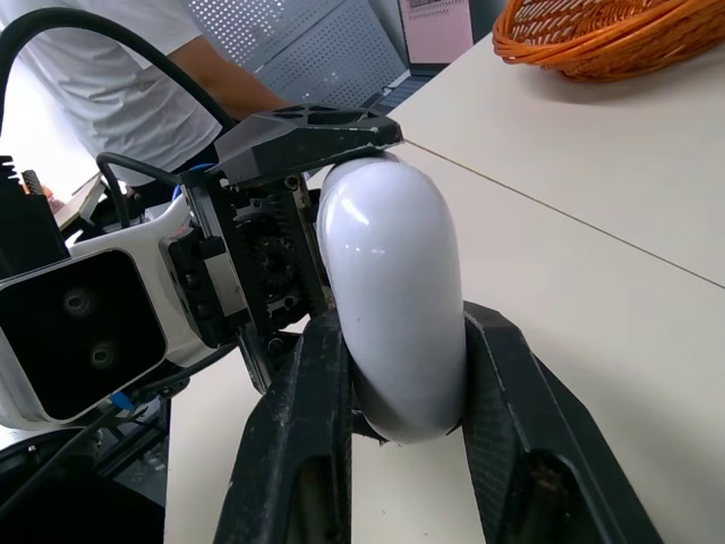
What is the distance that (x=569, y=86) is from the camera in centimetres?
45.5

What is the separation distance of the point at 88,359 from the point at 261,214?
6.9 centimetres

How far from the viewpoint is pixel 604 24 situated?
19.20 inches

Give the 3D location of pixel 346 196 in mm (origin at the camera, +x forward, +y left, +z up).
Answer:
(73, 3, 12)

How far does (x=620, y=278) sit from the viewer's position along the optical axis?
279 mm

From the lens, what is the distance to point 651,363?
23.5 cm

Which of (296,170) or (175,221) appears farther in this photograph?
(175,221)

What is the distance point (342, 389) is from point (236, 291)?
0.322 ft

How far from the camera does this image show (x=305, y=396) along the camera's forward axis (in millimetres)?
63

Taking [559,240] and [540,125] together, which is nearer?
[559,240]

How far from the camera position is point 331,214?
0.074 metres

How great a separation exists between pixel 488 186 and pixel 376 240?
378mm

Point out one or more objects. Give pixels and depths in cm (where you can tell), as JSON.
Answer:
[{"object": "person", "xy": [114, 47]}, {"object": "case", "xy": [395, 285], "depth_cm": 6.8}]

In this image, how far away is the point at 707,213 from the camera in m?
0.276

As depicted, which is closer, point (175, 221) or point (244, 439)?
point (244, 439)

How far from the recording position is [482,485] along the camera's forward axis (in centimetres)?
7.0

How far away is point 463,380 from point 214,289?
0.331ft

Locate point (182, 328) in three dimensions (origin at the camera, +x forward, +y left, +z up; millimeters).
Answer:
(155, 64, -20)
